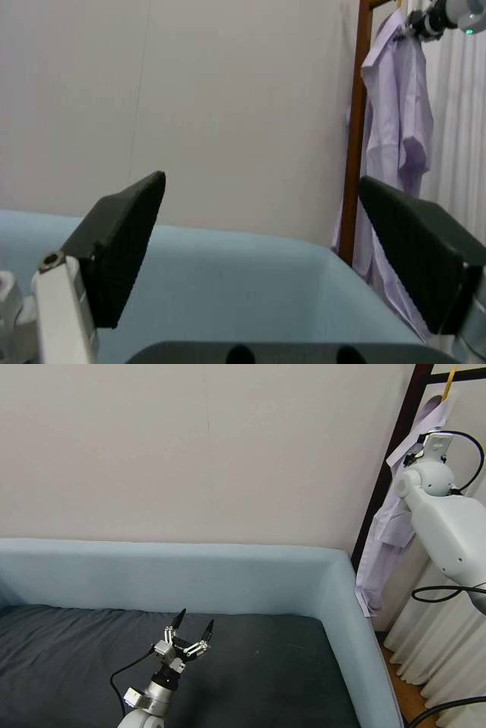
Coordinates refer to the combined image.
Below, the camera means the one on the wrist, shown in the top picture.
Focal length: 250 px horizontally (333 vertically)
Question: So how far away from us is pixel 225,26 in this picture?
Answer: Close to 70.8cm.

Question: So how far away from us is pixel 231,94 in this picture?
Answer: Close to 72.2cm.

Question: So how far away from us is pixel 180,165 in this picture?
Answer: Close to 66.0cm.

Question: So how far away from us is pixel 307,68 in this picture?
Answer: Close to 85.6cm.

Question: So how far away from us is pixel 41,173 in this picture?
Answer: Close to 51.6cm.

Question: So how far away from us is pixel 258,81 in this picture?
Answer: Close to 76.5cm.

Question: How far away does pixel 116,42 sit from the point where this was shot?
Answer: About 57.5cm from the camera.

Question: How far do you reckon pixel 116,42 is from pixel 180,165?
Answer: ~26.5cm

